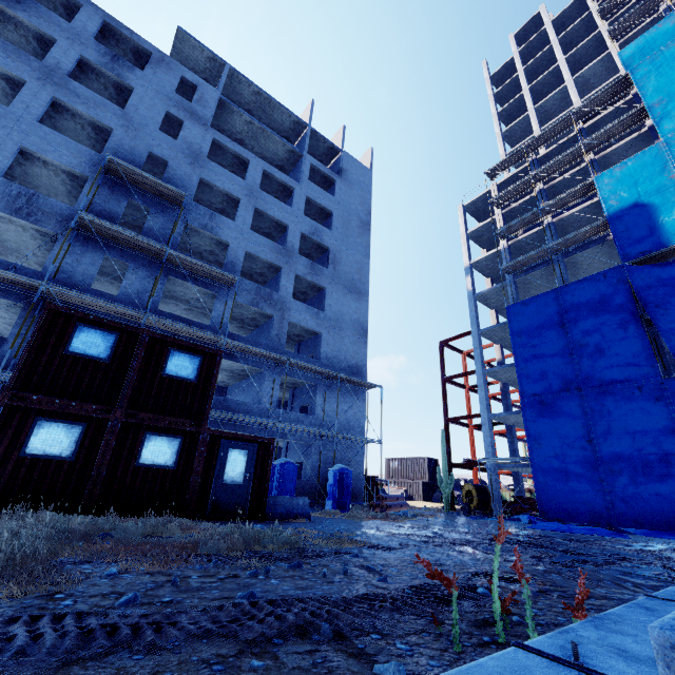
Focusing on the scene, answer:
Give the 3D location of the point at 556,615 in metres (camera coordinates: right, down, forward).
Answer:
(2.34, 2.97, 3.60)

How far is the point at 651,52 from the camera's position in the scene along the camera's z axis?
29078 mm

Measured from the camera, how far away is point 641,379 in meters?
20.0

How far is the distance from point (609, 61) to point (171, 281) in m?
48.4

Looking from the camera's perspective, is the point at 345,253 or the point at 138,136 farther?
the point at 345,253

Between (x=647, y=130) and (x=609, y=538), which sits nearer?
(x=609, y=538)

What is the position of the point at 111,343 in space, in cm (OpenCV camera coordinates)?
(-658, 17, 981)

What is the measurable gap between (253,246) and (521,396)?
2244 centimetres

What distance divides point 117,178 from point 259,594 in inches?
889

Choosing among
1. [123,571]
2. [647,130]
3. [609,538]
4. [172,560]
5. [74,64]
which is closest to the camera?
[123,571]

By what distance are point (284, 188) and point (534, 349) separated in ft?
78.5

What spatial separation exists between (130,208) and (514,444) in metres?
34.8

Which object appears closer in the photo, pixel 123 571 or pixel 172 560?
pixel 123 571

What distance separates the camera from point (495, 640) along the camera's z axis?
9.32 ft

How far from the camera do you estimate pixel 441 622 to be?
3.16 metres

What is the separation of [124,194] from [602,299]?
3081cm

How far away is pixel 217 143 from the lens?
1001 inches

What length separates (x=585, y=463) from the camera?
68.4 feet

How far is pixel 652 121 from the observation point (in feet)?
82.4

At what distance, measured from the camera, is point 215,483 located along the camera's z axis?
10.4 meters

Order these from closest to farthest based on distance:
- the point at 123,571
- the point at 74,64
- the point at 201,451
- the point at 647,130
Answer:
the point at 123,571 < the point at 201,451 < the point at 74,64 < the point at 647,130

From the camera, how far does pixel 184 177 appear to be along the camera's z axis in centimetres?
2197

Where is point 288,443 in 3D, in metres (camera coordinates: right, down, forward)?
(-3.66, 7.92, 25.20)
